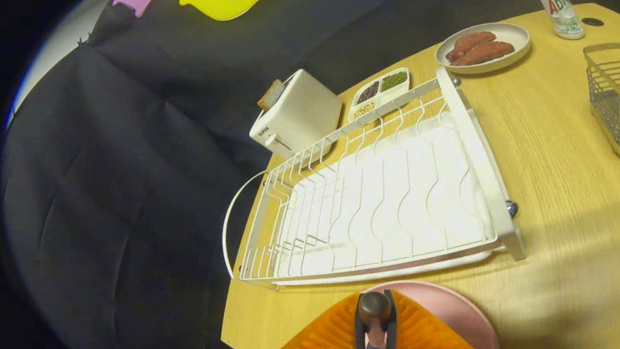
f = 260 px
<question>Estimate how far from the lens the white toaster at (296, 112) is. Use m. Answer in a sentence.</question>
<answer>The white toaster at (296, 112) has a depth from the camera of 0.497m.</answer>
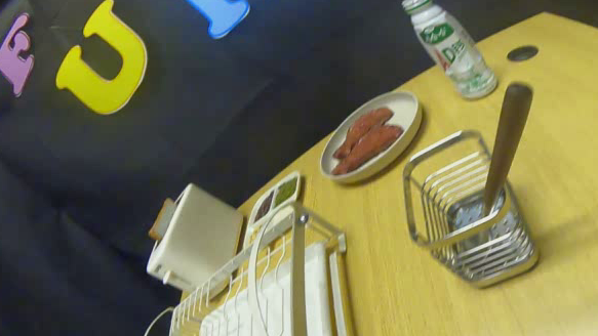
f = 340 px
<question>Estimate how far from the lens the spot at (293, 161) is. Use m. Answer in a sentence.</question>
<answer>The spot at (293, 161) has a depth from the camera of 0.814m.</answer>
